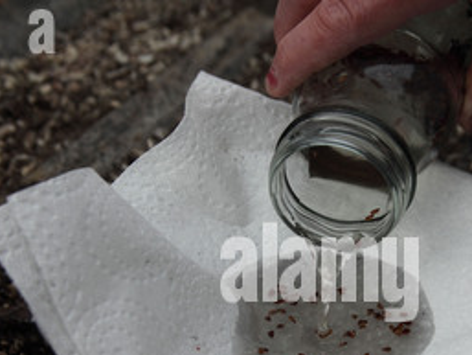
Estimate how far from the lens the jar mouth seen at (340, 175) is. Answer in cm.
40.4 cm
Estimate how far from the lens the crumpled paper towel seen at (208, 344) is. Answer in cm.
37.1 cm
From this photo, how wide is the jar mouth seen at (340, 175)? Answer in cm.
5.1 cm
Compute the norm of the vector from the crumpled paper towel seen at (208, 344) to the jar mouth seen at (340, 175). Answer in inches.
3.1 in
